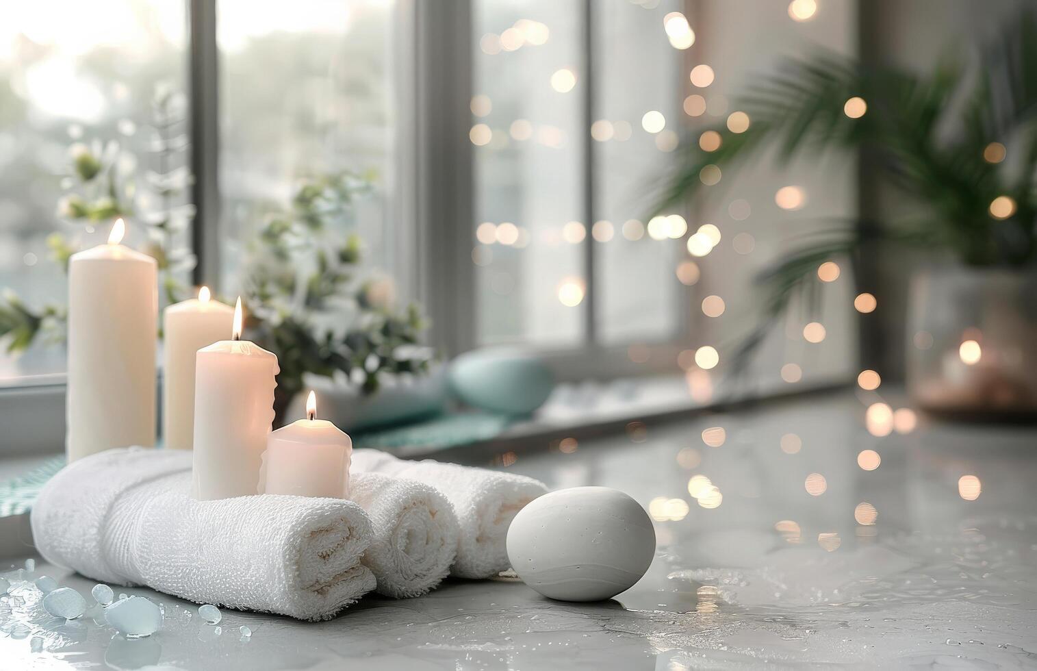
From where this photo was taken, how far away is point column 587, row 47? 2.23 m
How far is the smooth oval stone at column 581, row 543 from me, looking through this camera? 0.98 m
How far away from the viewer does the teal ceramic object sit? 1.70 m
The white pillar candle at column 111, row 348 or the rolled white towel at column 202, row 535: which one is farther away from the camera? the white pillar candle
Tell me how far into the scene point column 571, row 55 sits, measured from the camera. 2.24 m
